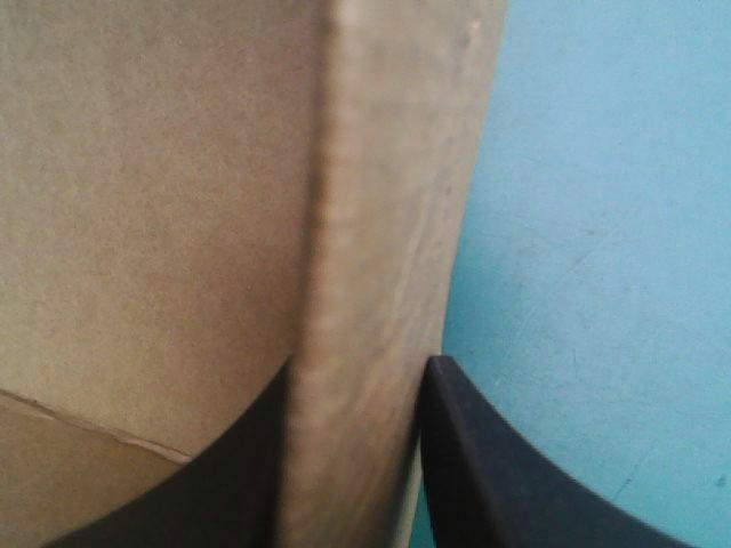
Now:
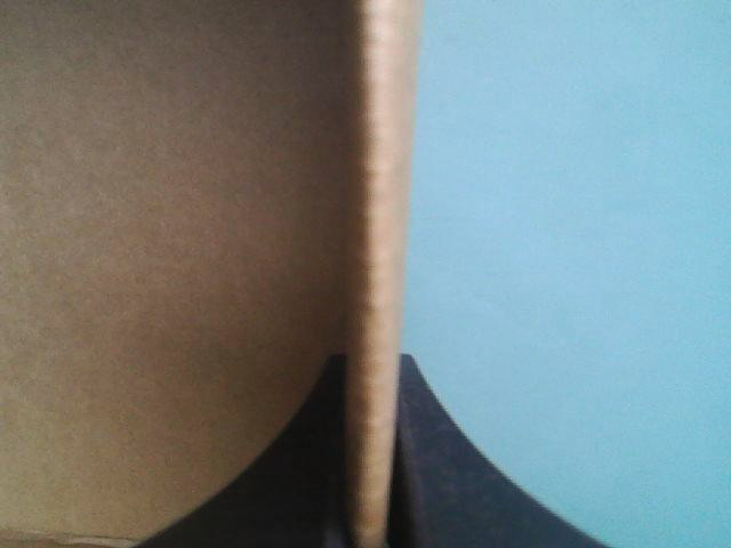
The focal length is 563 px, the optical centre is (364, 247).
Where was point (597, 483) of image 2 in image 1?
out of view
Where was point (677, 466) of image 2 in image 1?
out of view
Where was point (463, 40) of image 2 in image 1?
out of view
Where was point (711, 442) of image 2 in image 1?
out of view
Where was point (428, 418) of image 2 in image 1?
on the gripper
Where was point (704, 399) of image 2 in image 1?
out of view
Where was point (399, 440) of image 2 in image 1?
on the gripper
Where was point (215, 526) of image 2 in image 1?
on the gripper
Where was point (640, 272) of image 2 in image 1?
out of view
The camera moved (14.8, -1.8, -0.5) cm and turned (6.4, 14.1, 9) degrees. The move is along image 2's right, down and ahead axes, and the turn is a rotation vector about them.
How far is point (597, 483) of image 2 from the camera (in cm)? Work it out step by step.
Same point in image 1: out of view, so can't triangulate
Estimated depth ~ 28.6 cm
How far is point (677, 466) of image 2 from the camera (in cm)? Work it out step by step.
Same point in image 1: out of view, so can't triangulate
Estimated depth ~ 29.2 cm
